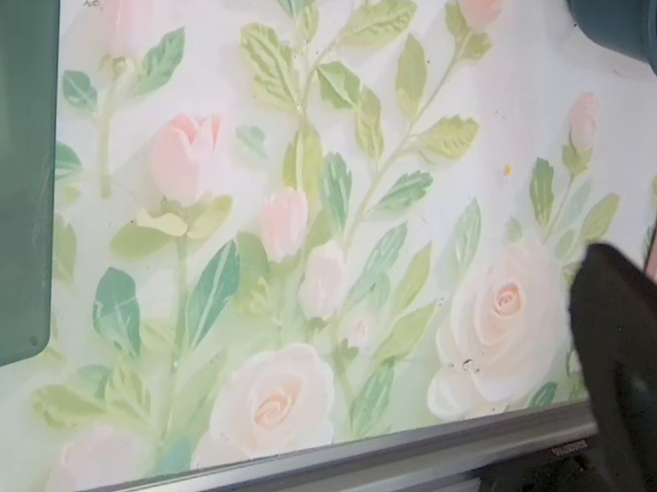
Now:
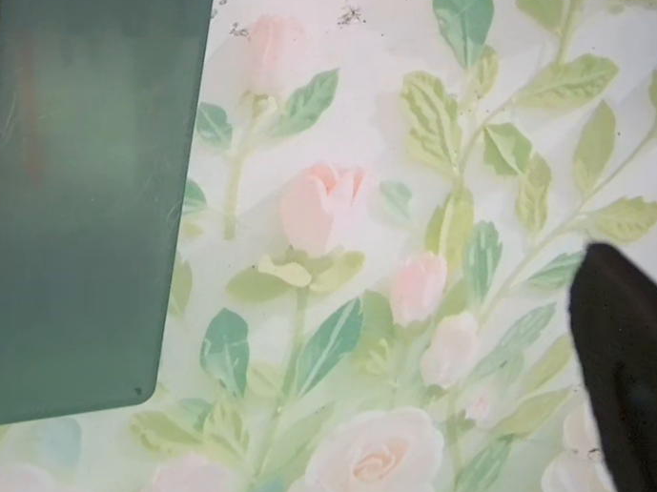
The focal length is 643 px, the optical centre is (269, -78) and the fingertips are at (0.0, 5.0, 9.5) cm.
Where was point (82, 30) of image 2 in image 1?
out of view
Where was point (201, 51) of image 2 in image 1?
[57, 18]
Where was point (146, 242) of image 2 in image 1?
[25, 191]
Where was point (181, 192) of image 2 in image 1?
[53, 146]
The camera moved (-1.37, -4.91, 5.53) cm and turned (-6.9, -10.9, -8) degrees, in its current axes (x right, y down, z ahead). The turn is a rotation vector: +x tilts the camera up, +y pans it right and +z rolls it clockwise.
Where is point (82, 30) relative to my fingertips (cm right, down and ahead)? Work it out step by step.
Same point in image 1: out of view, so can't triangulate
Estimated depth ≈ 20.5 cm
Right of the camera ≈ -6.0 cm
Down from the camera ≈ 3.2 cm
Offset = (right, down, depth) - fingertips = (-6.0, 3.2, 20.5) - (0.0, 5.0, 9.5) = (-6.0, -1.8, 11.0) cm
Between the fingers? no
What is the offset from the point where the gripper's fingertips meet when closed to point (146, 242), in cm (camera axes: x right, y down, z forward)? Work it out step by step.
Same point in image 1: (25, 191)
Lens distortion: small
Corrected for the turn = (25, 191) rotated by (6.9, 10.9, 8) degrees = (137, 68)
Shift in y = 68 - 242 = -174 px
Pixels from centre = 68 - (-78) = 146 px
Depth = (focal length * move down - pixels from centre * move ahead) / shift = (643 * (-4.91) - 146 * 5.53) / (-174) = (-3157.13 - 807.38) / (-174) = -3964.51 / (-174) = 22.8 cm
Right of the camera ≈ -4.4 cm
Down from the camera ≈ 10.6 cm
Offset = (right, down, depth) - fingertips = (-4.4, 10.6, 22.8) - (0.0, 5.0, 9.5) = (-4.4, 5.6, 13.3) cm
Between the fingers? no
